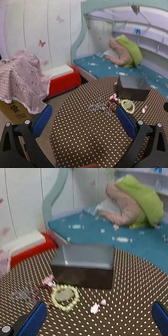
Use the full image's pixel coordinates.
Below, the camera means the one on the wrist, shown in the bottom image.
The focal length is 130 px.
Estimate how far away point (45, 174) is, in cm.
107.2
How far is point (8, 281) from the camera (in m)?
0.323
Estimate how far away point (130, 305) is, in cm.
26.7
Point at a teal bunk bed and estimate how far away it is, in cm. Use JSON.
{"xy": [151, 242], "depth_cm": 104.1}
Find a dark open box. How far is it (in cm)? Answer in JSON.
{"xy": [84, 265], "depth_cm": 26.9}
